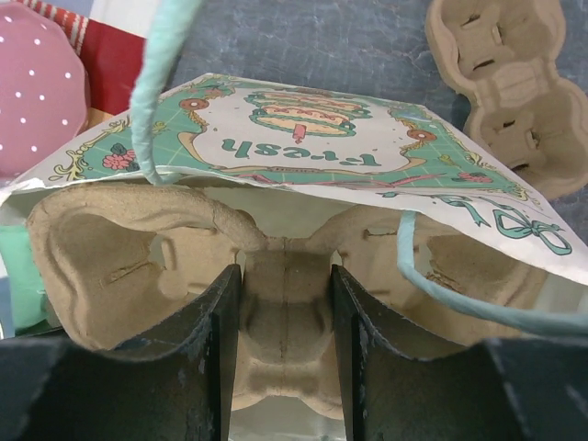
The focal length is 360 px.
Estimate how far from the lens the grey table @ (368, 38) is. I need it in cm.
37.5 cm
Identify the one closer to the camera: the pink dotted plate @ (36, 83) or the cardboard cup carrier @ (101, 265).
the cardboard cup carrier
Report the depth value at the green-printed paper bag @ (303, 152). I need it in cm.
16.5 cm
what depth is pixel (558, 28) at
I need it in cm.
30.6 cm
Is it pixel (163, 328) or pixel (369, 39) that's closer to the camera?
pixel (163, 328)
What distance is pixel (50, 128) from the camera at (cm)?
40.9 cm
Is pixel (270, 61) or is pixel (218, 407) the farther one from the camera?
pixel (270, 61)
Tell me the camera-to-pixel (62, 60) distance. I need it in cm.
39.9 cm
